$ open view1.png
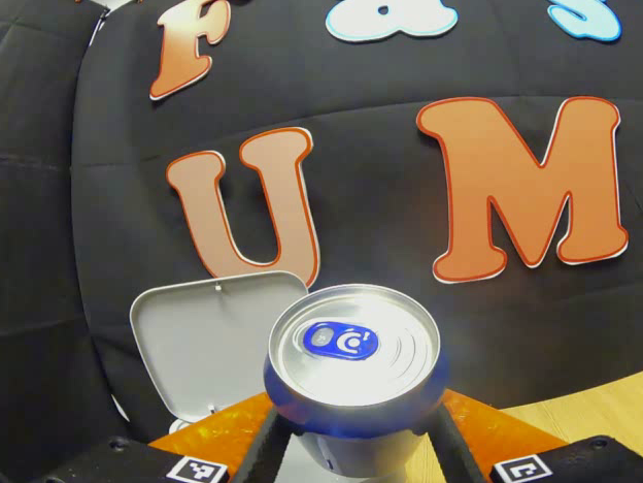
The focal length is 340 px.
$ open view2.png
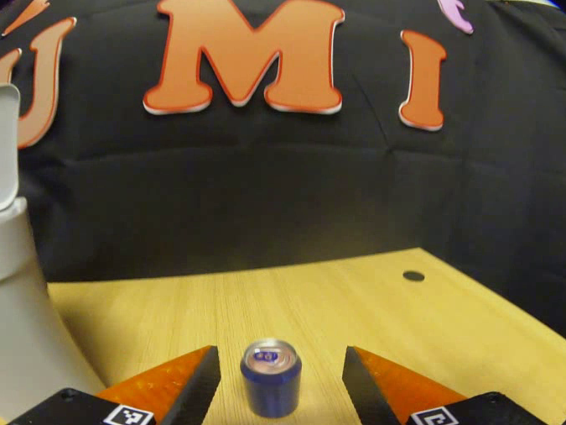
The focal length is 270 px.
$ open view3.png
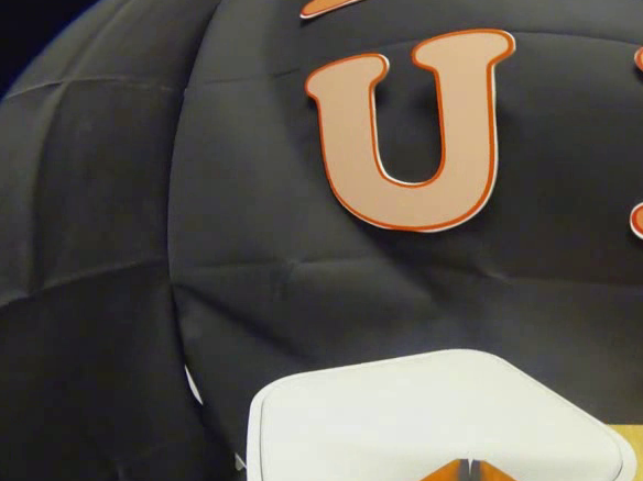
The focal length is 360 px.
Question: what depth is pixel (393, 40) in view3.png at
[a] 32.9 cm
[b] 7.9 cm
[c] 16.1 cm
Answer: [a]

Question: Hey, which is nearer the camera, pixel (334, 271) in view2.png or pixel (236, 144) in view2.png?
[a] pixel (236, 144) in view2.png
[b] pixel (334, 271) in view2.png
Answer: [a]

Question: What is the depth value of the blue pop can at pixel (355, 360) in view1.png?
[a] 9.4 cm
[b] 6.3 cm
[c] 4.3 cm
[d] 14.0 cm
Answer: [a]

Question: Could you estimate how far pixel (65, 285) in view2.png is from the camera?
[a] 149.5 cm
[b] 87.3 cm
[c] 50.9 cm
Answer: [c]

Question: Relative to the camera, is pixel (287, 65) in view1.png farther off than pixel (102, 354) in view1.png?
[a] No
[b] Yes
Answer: [a]

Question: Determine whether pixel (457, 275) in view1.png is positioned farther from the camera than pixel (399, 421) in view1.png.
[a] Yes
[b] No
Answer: [a]

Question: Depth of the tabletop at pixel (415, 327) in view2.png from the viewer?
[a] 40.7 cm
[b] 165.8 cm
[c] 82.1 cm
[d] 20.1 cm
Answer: [a]

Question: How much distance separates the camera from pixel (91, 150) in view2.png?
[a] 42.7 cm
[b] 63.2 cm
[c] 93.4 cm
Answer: [a]

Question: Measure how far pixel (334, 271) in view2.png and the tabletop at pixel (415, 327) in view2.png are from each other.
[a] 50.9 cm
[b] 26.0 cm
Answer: [b]

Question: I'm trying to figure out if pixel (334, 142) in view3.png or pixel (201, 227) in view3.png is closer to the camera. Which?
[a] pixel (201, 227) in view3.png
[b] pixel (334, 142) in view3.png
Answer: [b]

